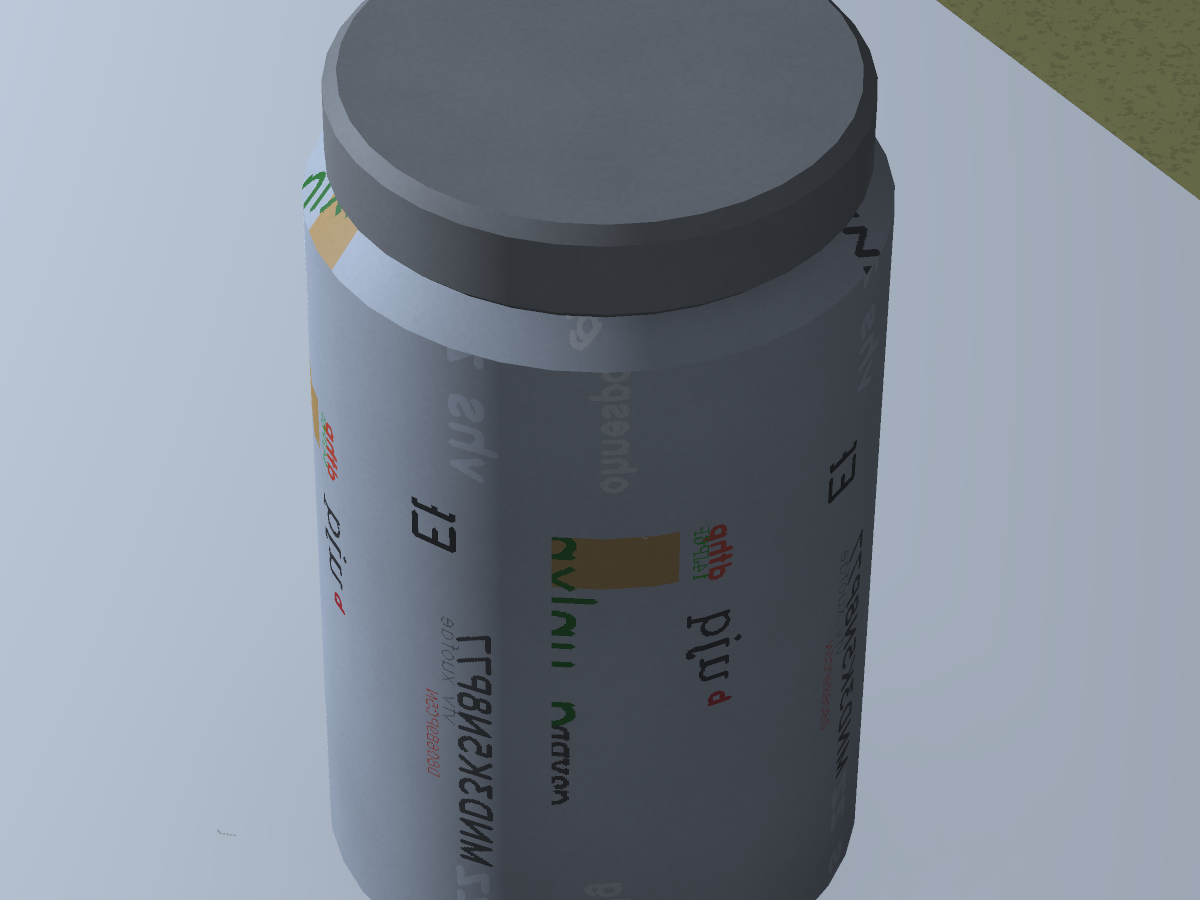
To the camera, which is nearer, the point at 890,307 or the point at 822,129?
the point at 822,129

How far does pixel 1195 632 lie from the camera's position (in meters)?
0.692

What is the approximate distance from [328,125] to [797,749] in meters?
0.118

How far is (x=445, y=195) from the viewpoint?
1.785 ft

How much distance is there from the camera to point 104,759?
667 mm

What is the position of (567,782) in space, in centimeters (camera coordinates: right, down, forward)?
(-0.5, 4.7, 59.6)

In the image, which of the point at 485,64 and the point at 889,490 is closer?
the point at 485,64

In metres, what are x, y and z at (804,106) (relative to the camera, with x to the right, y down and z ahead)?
(0.027, -0.045, 0.560)

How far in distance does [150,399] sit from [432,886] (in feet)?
0.484

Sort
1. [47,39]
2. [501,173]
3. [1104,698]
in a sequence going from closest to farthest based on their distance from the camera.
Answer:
[501,173] → [1104,698] → [47,39]

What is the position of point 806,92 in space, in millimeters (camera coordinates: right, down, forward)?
(27, -48, 562)

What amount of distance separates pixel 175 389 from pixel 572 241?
8.34 inches

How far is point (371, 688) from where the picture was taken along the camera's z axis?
605 mm

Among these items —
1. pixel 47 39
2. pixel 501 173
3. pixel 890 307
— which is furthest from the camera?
pixel 47 39

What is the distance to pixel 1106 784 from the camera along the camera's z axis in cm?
66.4

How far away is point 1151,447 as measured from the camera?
728 millimetres

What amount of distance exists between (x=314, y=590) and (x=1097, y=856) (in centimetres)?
13.8

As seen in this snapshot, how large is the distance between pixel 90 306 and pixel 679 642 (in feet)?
0.688

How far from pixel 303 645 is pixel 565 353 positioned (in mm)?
153

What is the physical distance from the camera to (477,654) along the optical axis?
58.5 cm

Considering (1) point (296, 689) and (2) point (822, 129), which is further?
(1) point (296, 689)

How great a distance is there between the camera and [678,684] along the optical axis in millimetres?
586

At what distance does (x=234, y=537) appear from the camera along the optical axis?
70.8 cm
